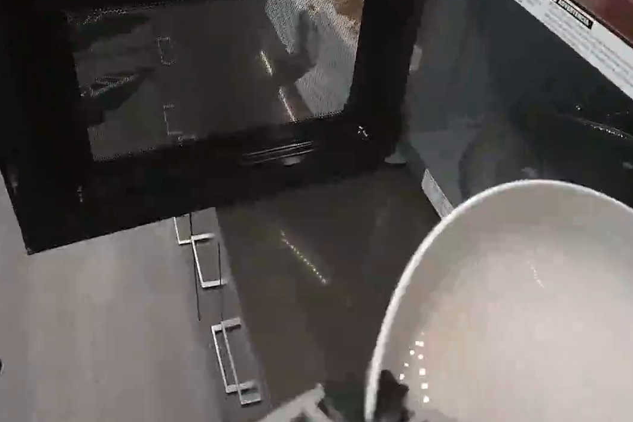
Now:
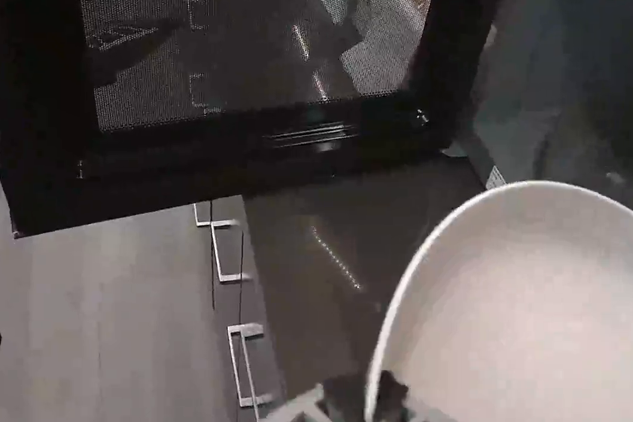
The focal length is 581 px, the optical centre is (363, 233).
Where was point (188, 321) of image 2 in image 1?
[177, 330]
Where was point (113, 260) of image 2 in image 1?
[102, 283]
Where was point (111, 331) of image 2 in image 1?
[105, 349]
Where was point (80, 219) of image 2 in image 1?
[82, 235]
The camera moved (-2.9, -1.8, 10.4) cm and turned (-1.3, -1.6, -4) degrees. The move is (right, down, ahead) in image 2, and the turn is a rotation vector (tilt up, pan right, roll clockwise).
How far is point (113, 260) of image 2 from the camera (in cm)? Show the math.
In image 1: (102, 283)
Lens distortion: small
Corrected for the turn = (102, 283) rotated by (1.3, 1.6, 4) degrees = (119, 252)
Disparity in y = 252 - 260 = -8 px, too small to triangulate
Estimated depth ≈ 149.0 cm
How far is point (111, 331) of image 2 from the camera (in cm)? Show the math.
In image 1: (105, 349)
Lens distortion: too large to triangulate
Estimated depth ≈ 134.2 cm
